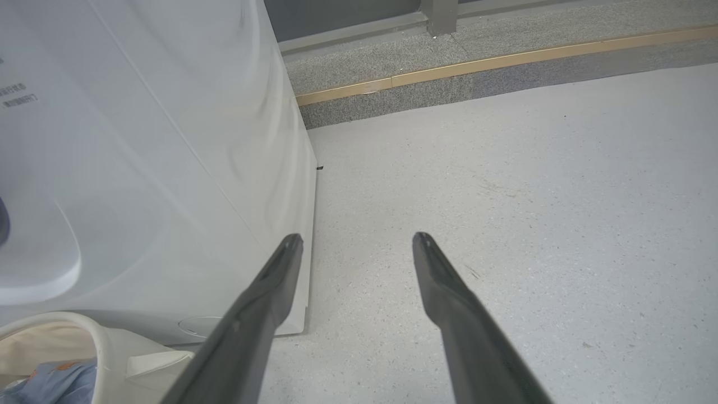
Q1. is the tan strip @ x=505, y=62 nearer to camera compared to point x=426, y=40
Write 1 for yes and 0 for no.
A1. 1

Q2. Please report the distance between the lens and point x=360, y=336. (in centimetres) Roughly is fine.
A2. About 45 centimetres.

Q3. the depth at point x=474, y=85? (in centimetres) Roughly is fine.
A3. About 81 centimetres.

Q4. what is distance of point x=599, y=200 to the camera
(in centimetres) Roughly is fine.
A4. About 54 centimetres.

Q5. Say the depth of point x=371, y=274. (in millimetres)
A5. About 519 millimetres.

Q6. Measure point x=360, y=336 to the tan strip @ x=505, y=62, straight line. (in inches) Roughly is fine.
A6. About 31 inches.

